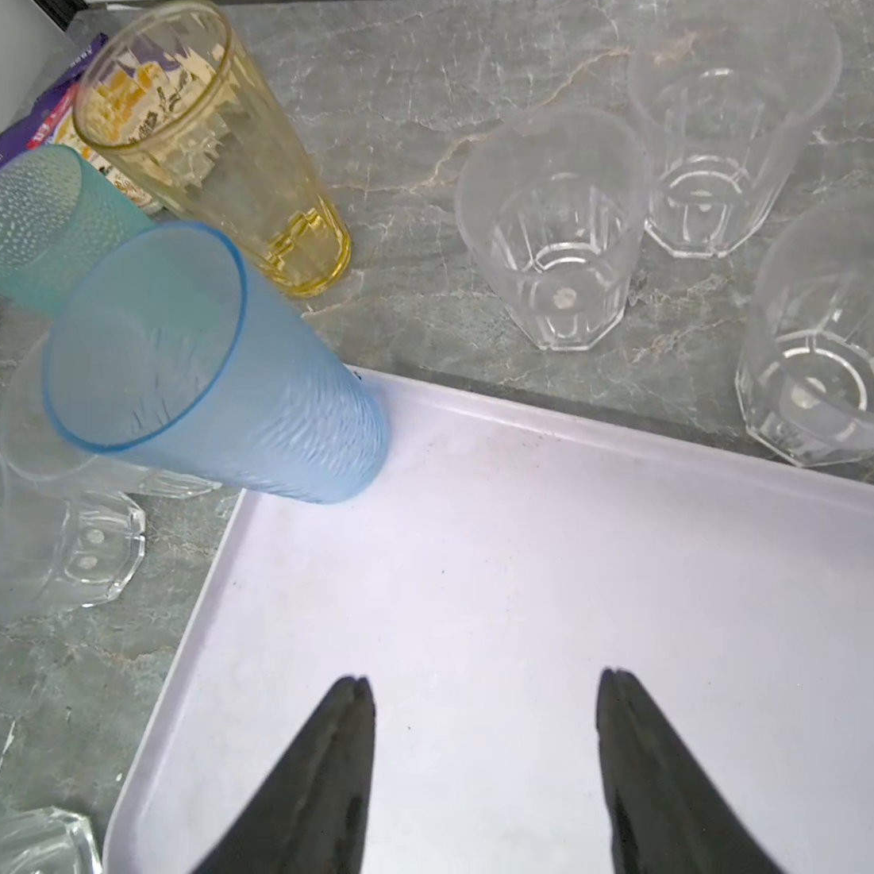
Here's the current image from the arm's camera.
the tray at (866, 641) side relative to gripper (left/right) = right
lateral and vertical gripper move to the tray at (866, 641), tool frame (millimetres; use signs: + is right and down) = 157, 95
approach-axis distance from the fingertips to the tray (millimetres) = 94
